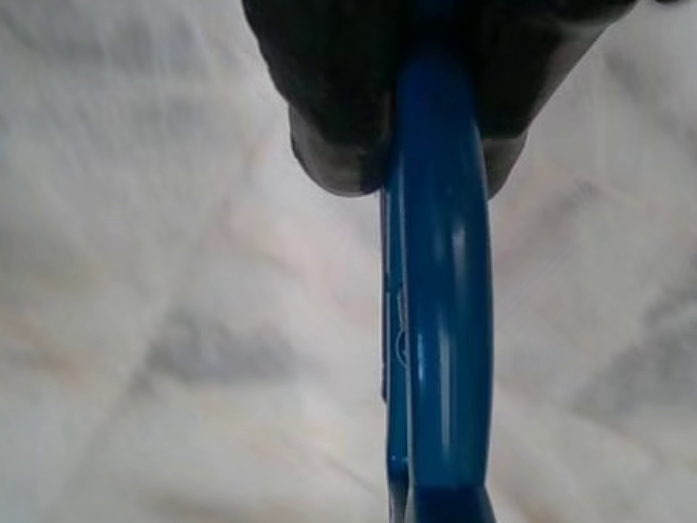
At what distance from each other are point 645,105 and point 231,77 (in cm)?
44.2

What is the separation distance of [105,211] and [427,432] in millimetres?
678

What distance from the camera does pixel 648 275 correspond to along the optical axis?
0.697m

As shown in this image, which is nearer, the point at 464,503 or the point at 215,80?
the point at 464,503

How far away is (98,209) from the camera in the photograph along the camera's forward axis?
0.684 metres

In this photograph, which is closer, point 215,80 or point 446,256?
point 446,256

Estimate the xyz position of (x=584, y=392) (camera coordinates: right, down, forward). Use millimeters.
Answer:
(281, 156, 727)

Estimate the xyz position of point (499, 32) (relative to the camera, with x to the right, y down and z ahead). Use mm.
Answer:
(16, -24, 62)

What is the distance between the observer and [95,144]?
2.174 ft

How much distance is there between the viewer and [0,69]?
0.643 meters

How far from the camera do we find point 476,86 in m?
0.067

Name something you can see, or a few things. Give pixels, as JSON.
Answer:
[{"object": "blue hanger", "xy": [436, 362]}]

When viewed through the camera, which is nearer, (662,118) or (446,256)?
(446,256)

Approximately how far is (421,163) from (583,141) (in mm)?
644

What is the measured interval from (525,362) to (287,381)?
0.277 metres

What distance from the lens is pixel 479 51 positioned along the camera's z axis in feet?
0.212

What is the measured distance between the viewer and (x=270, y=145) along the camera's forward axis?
657 millimetres

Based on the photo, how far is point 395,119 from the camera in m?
0.067
